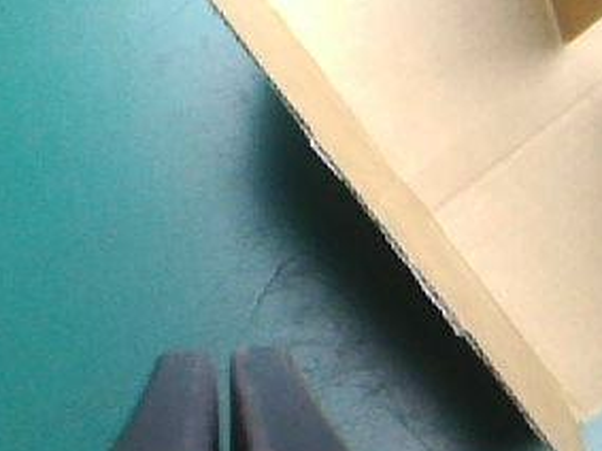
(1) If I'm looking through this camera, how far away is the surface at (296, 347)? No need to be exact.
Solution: approximately 36 cm
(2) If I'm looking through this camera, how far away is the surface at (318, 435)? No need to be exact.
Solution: approximately 10 cm
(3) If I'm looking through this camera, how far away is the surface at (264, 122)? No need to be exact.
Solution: approximately 38 cm
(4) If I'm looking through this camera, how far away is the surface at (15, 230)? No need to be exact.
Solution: approximately 38 cm
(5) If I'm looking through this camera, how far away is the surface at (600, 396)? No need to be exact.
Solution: approximately 36 cm
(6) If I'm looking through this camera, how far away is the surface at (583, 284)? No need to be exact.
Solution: approximately 36 cm
